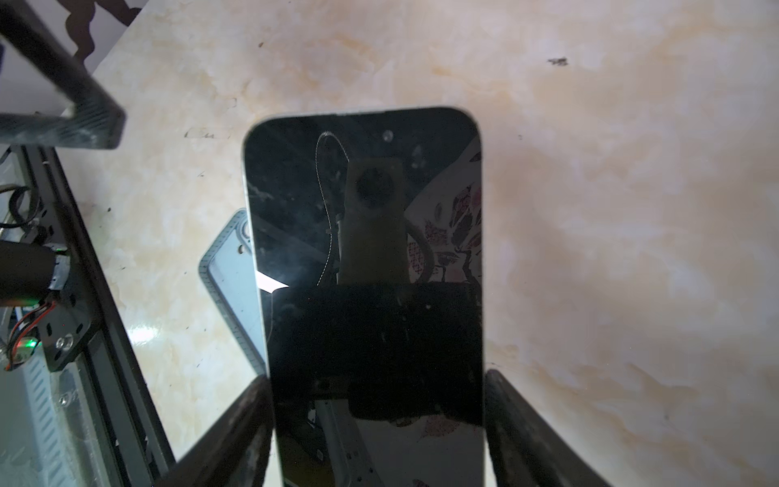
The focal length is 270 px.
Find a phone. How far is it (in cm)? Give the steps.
Pixel: (363, 186)
Edge pixels: (261, 303), (481, 295)
Size in pixels = sqrt((481 - 261)^2 + (303 - 295)^2) = 220 px
Actual size ≈ 6.9 cm
Depth = focal length * actual size / size in pixels = 270 * 6.9 / 220 = 8.5 cm
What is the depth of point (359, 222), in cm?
8.4
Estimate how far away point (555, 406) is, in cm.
15.2
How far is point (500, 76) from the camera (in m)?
0.204
